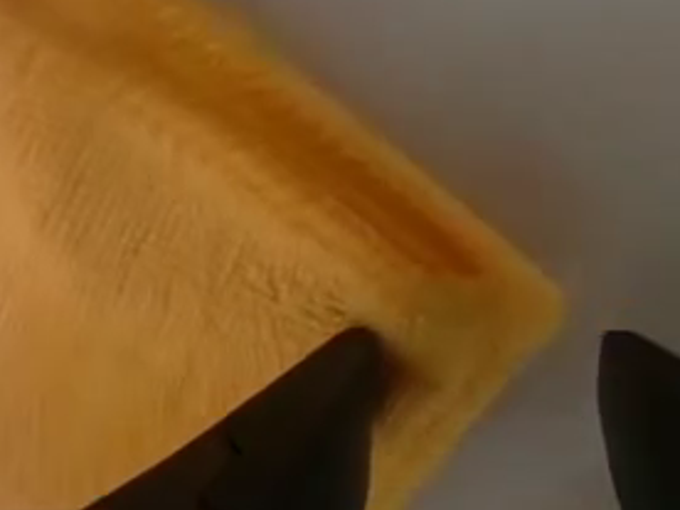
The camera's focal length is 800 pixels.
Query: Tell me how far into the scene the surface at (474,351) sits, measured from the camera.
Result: 109 millimeters
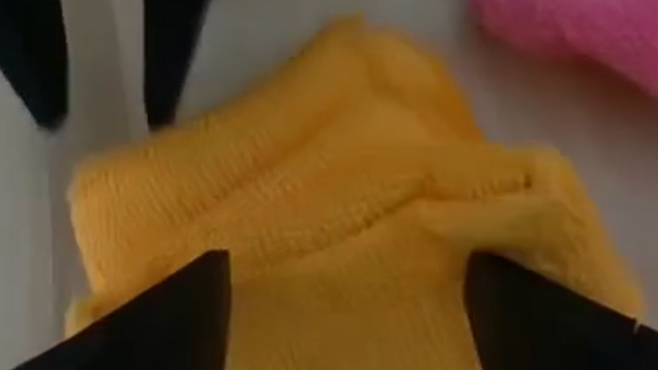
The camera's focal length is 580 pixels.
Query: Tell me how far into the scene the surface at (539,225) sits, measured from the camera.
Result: 107 millimeters
